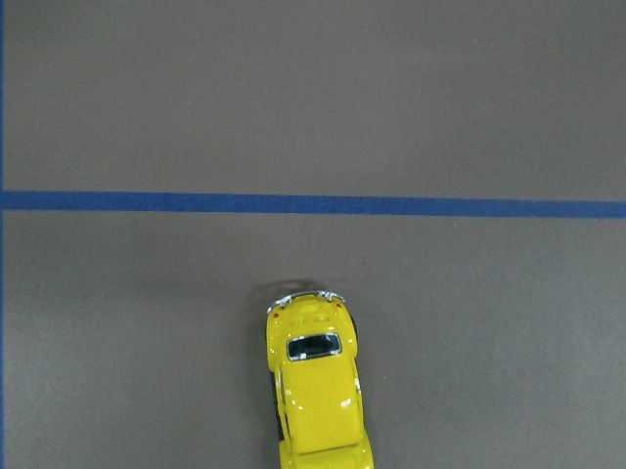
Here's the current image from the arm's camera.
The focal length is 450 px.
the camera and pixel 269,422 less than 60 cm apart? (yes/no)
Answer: Yes
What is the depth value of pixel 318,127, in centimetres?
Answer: 24.9 cm
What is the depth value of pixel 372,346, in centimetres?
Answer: 25.4 cm
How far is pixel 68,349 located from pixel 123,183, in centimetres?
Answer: 9.3 cm
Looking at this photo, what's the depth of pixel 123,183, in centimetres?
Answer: 24.0 cm
